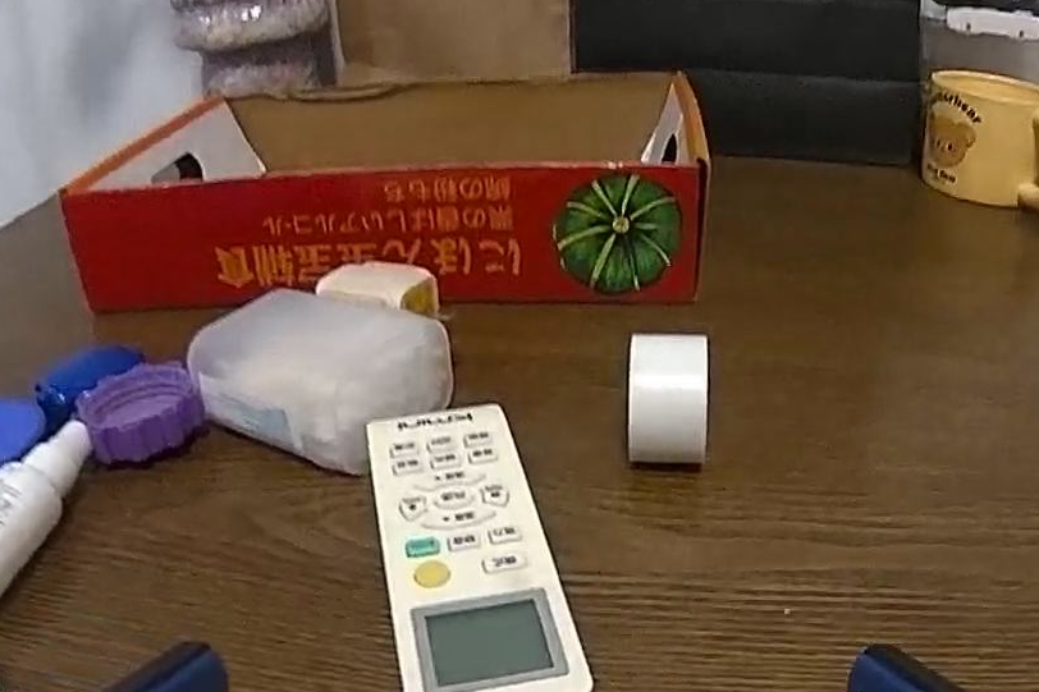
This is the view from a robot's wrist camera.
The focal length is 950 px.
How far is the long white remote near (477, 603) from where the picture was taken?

It's 25.3 centimetres away.

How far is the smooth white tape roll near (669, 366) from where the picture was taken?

It's 30.8 centimetres away.

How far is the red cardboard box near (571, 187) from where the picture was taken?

It's 41.7 centimetres away.

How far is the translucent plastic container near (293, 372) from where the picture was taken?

It's 32.5 centimetres away.

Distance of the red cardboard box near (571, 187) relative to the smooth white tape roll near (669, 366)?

approx 14.3 centimetres

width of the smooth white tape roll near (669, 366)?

It's about 2.6 centimetres across.

